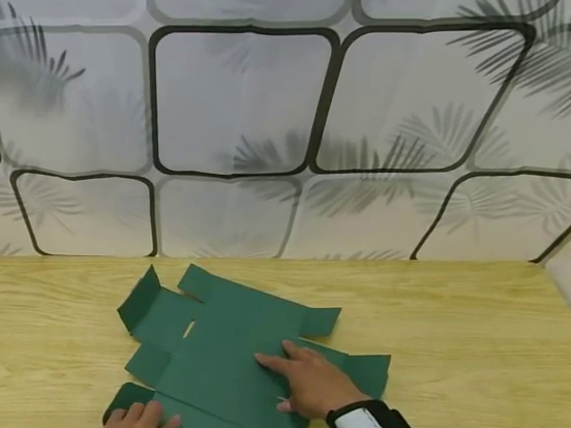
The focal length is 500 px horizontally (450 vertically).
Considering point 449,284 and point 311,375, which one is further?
point 449,284

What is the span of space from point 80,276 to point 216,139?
0.318 m

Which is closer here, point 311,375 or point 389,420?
point 389,420

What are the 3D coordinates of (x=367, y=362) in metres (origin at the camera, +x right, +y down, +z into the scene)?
(0.100, 0.208, 0.647)

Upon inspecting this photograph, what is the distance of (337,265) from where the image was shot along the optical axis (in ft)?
2.686

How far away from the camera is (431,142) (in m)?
0.670

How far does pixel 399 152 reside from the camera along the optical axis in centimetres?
68.0

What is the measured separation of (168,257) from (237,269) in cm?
10.8

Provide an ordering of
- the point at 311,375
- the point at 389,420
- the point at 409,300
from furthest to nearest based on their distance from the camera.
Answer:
the point at 409,300 > the point at 311,375 > the point at 389,420

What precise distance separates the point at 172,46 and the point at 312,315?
1.388 feet

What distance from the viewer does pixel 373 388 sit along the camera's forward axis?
0.614 meters

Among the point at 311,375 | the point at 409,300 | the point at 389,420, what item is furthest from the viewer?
the point at 409,300

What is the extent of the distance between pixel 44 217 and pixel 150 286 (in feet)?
0.618

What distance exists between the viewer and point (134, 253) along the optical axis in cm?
73.5

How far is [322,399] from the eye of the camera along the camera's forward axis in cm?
50.6

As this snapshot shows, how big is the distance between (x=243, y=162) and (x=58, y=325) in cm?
35.2

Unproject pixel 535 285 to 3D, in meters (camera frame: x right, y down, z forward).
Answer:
(0.360, 0.124, 0.837)

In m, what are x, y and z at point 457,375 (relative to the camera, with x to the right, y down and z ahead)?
(0.219, 0.236, 0.696)

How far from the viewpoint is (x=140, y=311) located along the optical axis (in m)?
0.660

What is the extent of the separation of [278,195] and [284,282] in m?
0.163

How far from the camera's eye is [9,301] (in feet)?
2.108

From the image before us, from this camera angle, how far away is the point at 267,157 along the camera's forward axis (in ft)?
2.097

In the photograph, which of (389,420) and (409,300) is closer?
(389,420)
